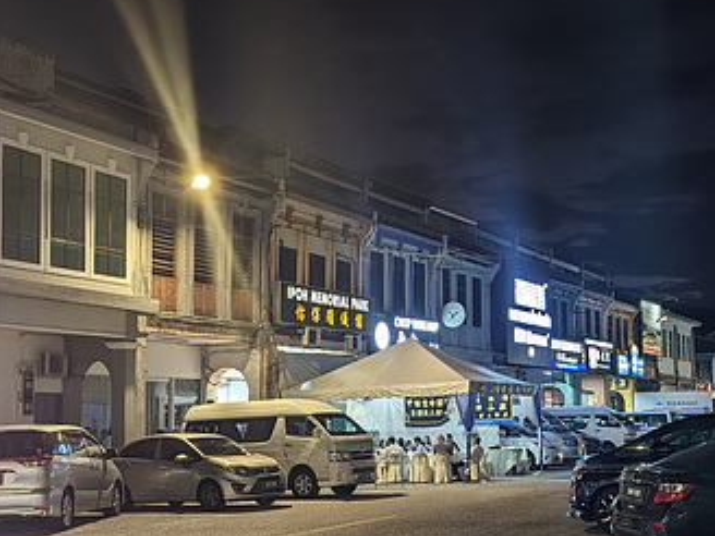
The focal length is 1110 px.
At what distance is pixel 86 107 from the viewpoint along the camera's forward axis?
95.7 feet

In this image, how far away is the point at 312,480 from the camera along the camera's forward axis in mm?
23575

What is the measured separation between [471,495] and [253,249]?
10.9 m

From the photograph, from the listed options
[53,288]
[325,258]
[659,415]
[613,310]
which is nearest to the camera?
[53,288]

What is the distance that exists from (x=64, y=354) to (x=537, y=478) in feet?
42.6

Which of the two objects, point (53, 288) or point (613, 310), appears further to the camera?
point (613, 310)

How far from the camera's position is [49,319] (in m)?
24.4

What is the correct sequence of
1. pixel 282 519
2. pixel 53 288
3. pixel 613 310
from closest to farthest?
pixel 282 519 → pixel 53 288 → pixel 613 310

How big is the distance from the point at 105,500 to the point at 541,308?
30.1 metres

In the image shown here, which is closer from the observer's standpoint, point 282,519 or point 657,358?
point 282,519

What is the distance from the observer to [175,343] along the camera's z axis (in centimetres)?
2974

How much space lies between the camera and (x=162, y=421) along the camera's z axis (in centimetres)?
2936

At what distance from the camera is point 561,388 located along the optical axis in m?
52.8

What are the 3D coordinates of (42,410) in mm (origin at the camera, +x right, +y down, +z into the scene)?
(-7444, 3388, 26617)

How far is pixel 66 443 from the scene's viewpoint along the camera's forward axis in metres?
18.4

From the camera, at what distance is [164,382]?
96.8 feet

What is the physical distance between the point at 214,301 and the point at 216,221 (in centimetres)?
218

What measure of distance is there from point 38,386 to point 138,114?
29.6 feet

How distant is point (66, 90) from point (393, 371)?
36.7 feet

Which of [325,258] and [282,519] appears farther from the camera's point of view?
[325,258]

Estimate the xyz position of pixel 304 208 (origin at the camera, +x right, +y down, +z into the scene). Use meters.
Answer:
(-1.56, -1.76, 33.01)

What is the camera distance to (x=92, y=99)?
30306mm

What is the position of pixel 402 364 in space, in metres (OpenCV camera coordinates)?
(1.15, 2.48, 28.39)
